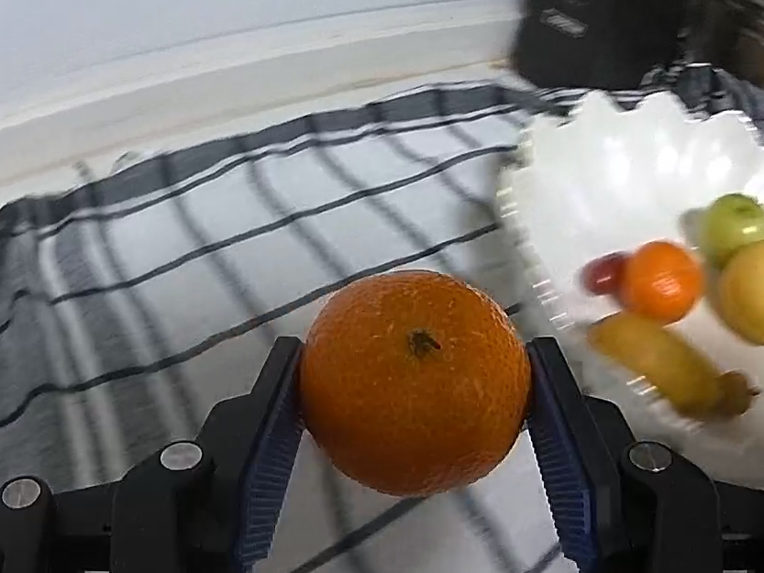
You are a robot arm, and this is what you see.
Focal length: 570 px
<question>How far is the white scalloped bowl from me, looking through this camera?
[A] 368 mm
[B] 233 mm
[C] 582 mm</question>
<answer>[A] 368 mm</answer>
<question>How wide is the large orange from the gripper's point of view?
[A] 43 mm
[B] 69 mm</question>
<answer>[A] 43 mm</answer>
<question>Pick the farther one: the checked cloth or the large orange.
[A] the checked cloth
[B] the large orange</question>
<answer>[A] the checked cloth</answer>
